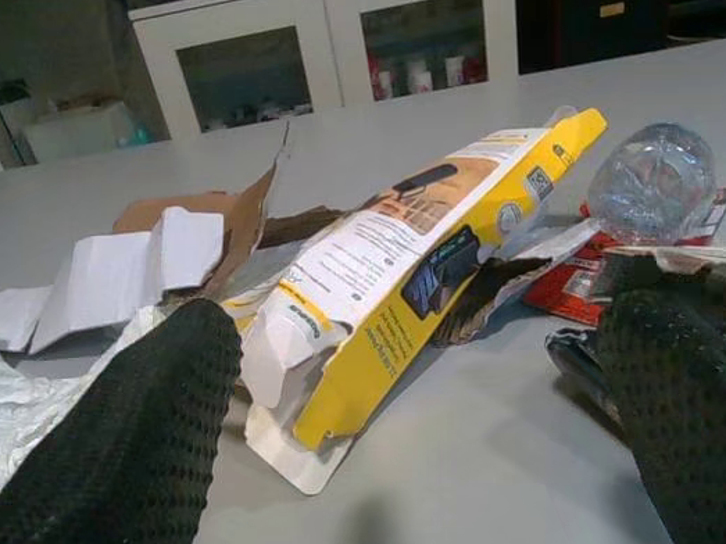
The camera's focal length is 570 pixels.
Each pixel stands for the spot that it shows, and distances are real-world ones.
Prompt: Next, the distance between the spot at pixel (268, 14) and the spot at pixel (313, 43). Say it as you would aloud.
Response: Ten centimetres

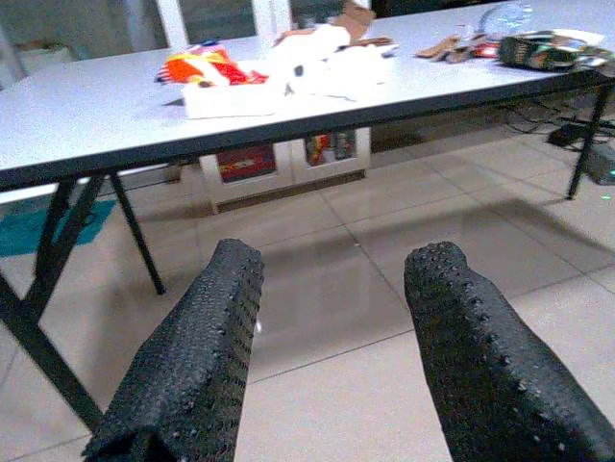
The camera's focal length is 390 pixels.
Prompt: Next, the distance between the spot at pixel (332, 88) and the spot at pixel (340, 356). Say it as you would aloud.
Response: Seventy-three centimetres

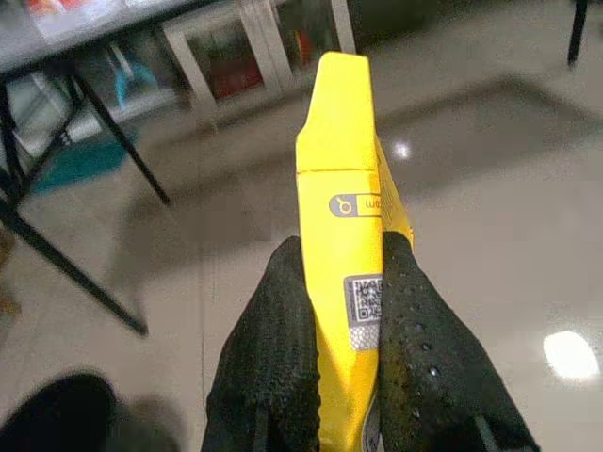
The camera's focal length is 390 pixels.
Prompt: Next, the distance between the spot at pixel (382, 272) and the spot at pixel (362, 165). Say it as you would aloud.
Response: Three centimetres

